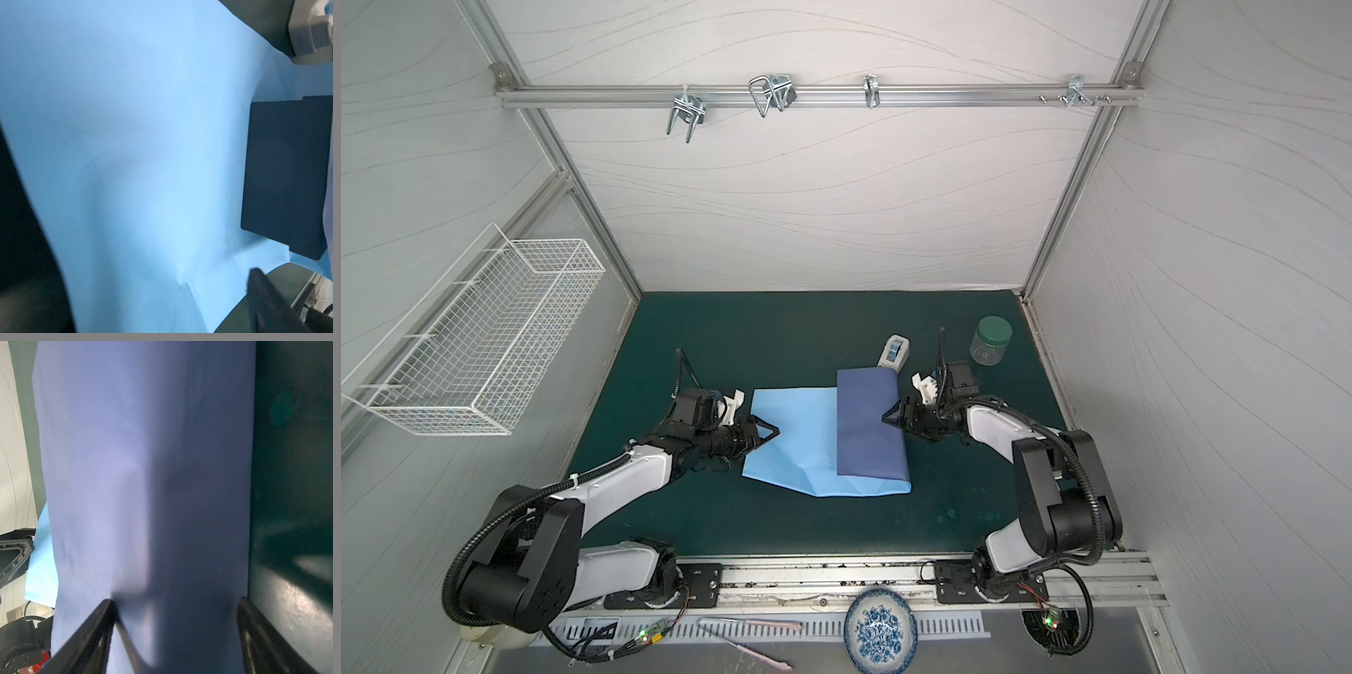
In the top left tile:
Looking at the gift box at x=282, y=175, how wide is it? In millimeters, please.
Width-wise, the gift box at x=282, y=175 comes in at 70 millimetres.
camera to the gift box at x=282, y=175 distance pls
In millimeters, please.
The gift box at x=282, y=175 sits 211 millimetres from the camera.
